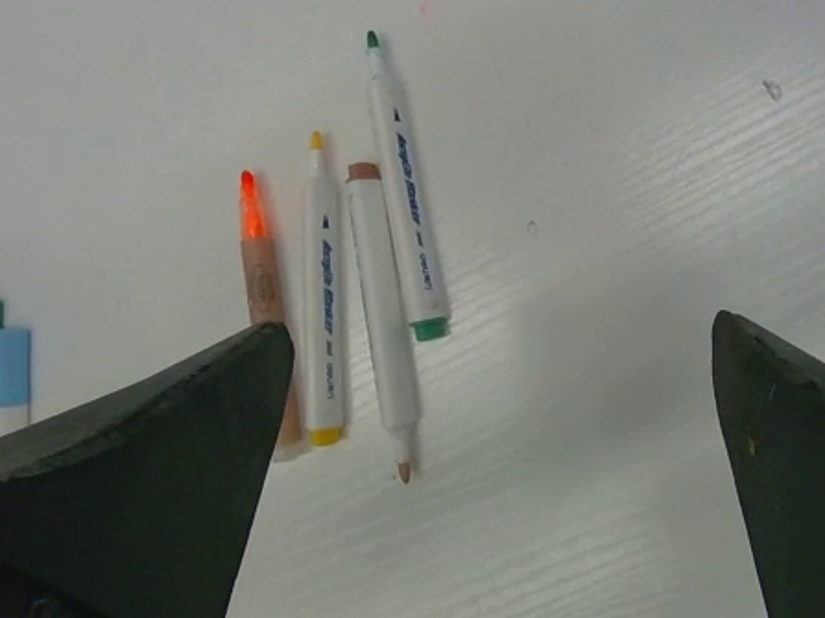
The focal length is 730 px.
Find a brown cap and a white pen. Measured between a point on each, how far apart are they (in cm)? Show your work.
Brown cap: pixel (358, 172), depth ≈ 26.2 cm
White pen: pixel (392, 349), depth ≈ 25.7 cm
Difference across the image ≈ 6.4 cm
Depth difference = 26.2 − 25.7 = 0.5 cm
Total distance = √(difference across the image² + depth difference²) = √(6.4² + 0.5²) = 6.4 cm
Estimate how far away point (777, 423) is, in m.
0.110
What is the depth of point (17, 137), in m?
0.295
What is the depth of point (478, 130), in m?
0.258
